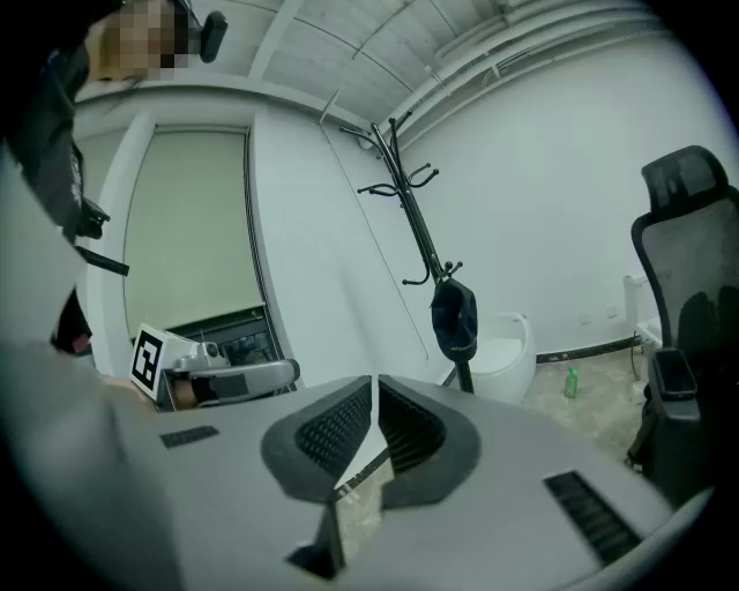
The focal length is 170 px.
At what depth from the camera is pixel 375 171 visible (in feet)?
5.297

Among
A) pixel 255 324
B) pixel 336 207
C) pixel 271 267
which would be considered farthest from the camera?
pixel 336 207

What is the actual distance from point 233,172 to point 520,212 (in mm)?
2257

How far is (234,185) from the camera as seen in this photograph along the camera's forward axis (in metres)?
0.909

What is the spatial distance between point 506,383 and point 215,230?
199.4 centimetres

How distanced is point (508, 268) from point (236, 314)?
2.050m

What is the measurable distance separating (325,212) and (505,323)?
5.021 ft

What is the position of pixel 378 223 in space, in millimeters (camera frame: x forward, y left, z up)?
(1401, -64, 584)

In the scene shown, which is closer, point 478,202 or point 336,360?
point 336,360

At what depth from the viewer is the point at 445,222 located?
1.642m

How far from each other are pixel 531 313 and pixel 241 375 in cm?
185.3

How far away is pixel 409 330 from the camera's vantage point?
1327 millimetres

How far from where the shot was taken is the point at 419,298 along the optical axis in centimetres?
151.7

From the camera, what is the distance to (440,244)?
5.657 ft

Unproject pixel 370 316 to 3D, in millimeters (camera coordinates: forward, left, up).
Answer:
(1134, 3, -156)

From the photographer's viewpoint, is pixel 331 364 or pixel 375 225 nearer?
pixel 331 364

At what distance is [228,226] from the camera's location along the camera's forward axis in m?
0.859

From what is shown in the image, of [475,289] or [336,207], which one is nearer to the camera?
[336,207]

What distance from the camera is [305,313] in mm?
874

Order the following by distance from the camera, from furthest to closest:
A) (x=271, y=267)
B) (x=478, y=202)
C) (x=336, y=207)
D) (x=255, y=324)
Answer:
(x=478, y=202), (x=336, y=207), (x=255, y=324), (x=271, y=267)

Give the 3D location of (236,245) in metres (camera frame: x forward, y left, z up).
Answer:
(0.881, 0.809, 0.288)

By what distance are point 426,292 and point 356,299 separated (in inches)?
32.17

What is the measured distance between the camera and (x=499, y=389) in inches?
33.54
